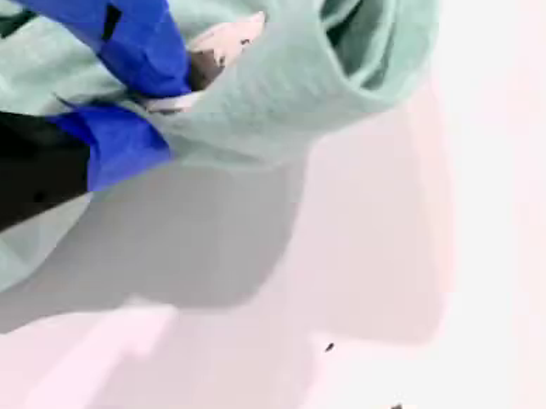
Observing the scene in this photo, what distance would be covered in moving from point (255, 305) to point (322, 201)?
32mm

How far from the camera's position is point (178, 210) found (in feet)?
0.522

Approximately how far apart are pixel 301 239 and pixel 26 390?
8.9 centimetres

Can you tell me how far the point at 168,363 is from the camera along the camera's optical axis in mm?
154

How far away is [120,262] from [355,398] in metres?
0.070

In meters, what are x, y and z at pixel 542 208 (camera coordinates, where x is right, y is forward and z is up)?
(0.054, 0.126, 0.000)

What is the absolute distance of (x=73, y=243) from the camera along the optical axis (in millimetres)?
170

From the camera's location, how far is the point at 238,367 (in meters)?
0.146

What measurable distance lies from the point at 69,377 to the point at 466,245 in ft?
0.351

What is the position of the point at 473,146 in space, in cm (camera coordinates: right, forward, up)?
(4.3, 13.3, 1.4)

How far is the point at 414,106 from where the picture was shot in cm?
14.0

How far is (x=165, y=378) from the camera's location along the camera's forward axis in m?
0.153

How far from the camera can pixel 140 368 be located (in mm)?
157

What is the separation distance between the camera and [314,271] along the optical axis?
0.468ft

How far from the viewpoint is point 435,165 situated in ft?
0.445

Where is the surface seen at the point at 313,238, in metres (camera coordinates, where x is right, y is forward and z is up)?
(0.009, 0.144, -0.009)

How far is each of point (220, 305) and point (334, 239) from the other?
0.034 meters

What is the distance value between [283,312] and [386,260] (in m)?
0.027
